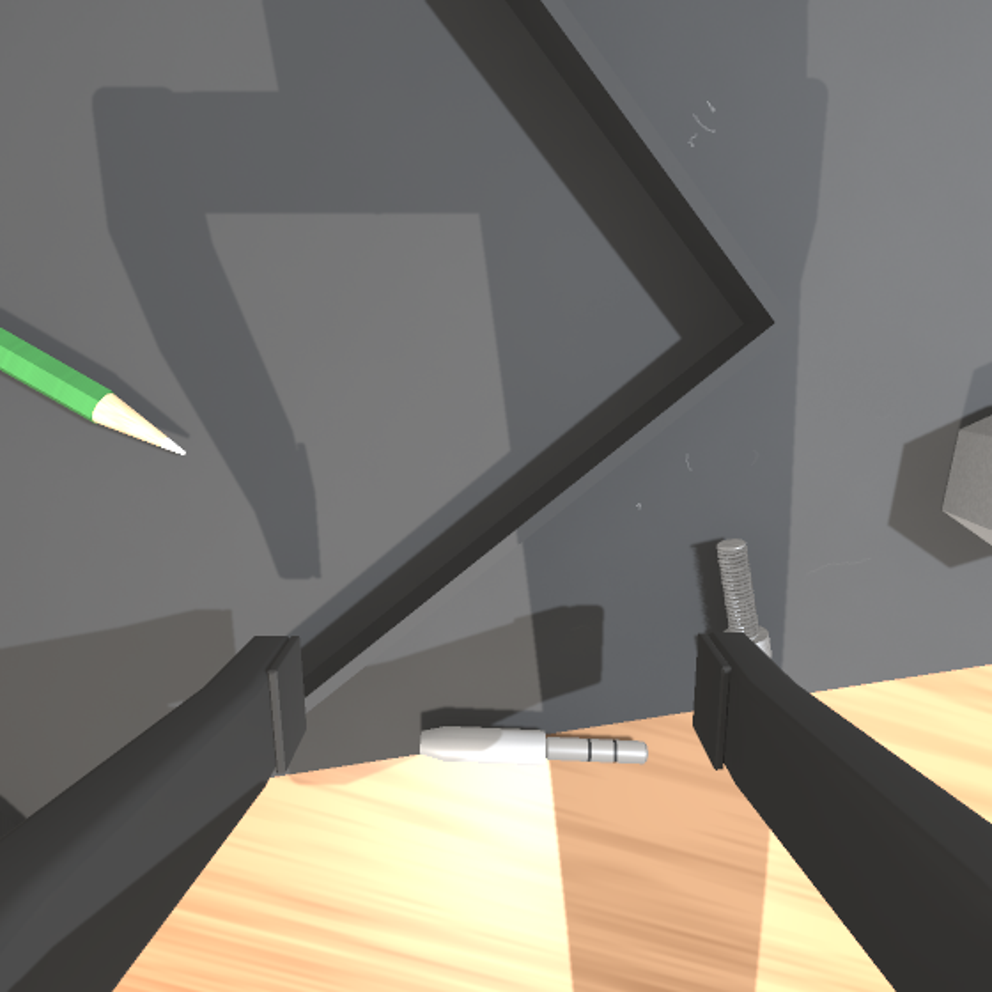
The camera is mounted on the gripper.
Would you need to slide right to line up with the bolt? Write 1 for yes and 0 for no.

1

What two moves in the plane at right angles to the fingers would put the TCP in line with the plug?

Right 0.7 centimetres, down 3.6 centimetres.

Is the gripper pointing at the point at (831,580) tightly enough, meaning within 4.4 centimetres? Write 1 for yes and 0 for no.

0

